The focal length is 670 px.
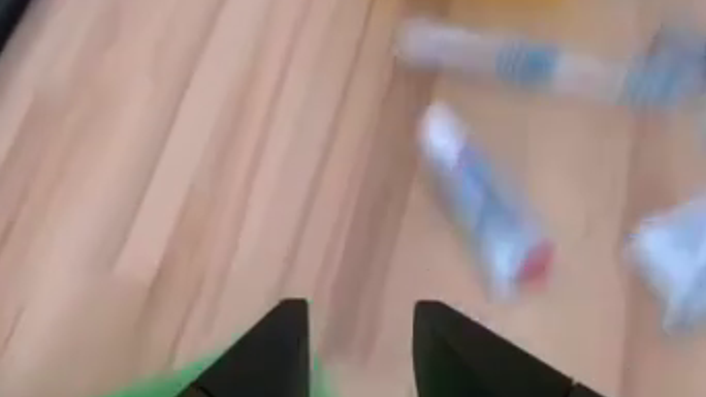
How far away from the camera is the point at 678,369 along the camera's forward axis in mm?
310

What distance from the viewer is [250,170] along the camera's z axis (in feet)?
1.196

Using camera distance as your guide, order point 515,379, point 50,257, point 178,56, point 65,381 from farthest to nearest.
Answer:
point 178,56 > point 50,257 > point 65,381 > point 515,379

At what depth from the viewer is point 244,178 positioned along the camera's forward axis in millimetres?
362

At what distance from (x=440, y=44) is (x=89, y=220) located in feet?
0.736

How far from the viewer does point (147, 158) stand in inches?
14.54

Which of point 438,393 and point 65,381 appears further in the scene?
point 65,381

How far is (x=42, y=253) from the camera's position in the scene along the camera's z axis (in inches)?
13.37

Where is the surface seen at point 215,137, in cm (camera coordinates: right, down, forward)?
(-7.8, -3.4, 37.5)

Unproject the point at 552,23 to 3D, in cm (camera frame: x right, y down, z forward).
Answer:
(11.9, -10.5, 41.5)

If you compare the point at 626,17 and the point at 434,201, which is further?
the point at 626,17

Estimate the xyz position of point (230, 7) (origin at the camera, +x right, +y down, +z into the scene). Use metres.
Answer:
(-0.079, -0.122, 0.426)

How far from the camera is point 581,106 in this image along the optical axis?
38.3 cm

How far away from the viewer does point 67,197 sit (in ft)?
1.169

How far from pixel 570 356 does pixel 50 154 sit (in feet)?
0.971

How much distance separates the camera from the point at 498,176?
1.187 ft

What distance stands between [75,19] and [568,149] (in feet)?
1.029

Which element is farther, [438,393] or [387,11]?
[387,11]

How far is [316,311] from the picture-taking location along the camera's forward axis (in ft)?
1.063

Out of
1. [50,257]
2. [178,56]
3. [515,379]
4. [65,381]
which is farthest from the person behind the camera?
[178,56]

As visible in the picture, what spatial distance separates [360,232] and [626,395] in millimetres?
144

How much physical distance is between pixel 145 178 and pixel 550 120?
0.225 meters
